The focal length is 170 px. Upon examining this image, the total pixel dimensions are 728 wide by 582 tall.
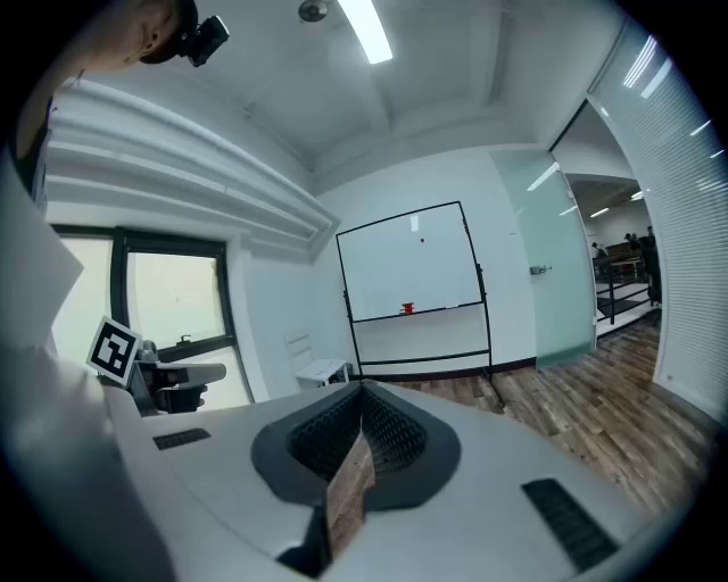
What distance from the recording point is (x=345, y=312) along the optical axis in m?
2.08

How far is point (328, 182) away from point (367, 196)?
714 millimetres

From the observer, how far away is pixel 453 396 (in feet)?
4.50

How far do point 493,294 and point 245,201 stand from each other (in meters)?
2.49

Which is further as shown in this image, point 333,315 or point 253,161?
point 333,315

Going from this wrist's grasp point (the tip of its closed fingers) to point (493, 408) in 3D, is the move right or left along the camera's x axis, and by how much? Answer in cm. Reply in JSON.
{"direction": "right", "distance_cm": 105.6}

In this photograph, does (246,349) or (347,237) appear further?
(347,237)

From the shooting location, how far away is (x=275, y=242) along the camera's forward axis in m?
1.72

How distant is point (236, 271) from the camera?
1306 mm

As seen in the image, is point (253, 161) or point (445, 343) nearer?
point (253, 161)

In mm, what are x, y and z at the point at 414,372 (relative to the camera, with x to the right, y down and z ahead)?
(606, 886, 1837)

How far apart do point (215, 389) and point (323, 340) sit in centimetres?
130.8

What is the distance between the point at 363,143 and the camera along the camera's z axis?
6.690 ft

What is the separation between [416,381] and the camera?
1.81 m

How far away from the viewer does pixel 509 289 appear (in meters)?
1.42

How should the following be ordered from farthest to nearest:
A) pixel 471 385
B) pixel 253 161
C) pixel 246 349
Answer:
pixel 471 385
pixel 246 349
pixel 253 161

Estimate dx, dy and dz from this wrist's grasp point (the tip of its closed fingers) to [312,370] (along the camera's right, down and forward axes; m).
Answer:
(-0.489, 0.700, 1.512)

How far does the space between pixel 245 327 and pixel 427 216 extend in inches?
73.08

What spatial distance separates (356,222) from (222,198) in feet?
4.65

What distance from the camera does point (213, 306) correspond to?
1282 mm

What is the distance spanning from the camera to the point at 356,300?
5.482 feet

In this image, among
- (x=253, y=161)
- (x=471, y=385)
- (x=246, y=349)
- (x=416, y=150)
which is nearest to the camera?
(x=253, y=161)

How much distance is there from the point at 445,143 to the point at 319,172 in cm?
181.1

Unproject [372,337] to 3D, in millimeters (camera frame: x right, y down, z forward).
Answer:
(126, 490, 1972)

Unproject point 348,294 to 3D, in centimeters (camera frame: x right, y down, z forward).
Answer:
(-13.0, -0.1, 169.5)

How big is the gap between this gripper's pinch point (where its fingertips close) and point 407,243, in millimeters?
1524

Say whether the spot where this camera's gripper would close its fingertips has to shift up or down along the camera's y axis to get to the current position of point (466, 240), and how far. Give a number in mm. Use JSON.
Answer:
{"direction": "up", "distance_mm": 521}
